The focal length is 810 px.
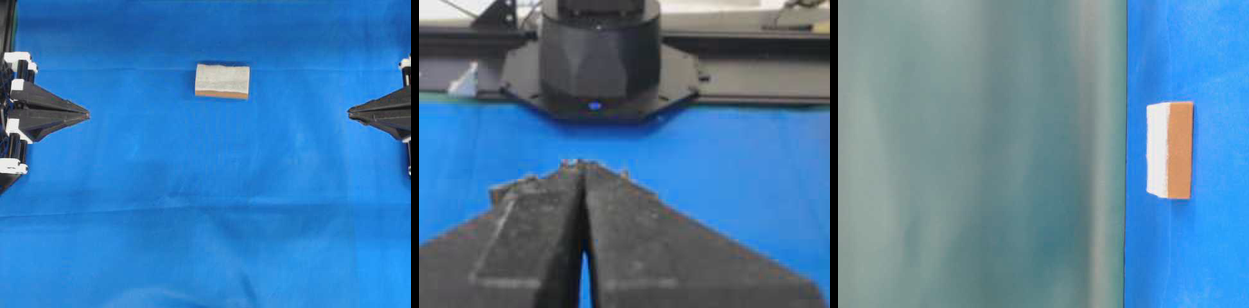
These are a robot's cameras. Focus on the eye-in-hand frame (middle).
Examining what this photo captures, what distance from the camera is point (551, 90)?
0.805m

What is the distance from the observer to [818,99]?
84.8cm

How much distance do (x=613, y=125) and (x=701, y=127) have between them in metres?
0.085

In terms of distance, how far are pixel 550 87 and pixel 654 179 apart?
0.167 metres

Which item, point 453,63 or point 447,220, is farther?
point 453,63

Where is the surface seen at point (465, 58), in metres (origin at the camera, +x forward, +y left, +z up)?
(0.904, 0.177, 0.107)

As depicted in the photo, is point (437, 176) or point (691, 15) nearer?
point (437, 176)

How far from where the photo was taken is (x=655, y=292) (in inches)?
3.10

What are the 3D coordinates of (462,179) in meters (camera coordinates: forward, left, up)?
(0.696, 0.139, -0.022)

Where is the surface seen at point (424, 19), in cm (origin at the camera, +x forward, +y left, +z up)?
(111.1, 27.5, 18.5)

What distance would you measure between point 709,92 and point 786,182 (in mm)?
174

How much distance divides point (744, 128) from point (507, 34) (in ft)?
1.007

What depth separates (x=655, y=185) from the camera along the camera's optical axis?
70.1cm

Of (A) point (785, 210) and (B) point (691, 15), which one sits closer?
(A) point (785, 210)

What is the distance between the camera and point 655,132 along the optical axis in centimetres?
77.9

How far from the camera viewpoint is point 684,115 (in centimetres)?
81.0

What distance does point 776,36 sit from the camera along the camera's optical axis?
953 millimetres

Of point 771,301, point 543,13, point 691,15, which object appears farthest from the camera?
point 691,15

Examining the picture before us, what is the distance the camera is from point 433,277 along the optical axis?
0.083 m

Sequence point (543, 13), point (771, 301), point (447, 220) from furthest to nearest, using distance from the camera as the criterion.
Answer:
point (543, 13), point (447, 220), point (771, 301)

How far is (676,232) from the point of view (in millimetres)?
100

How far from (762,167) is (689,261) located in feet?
2.156
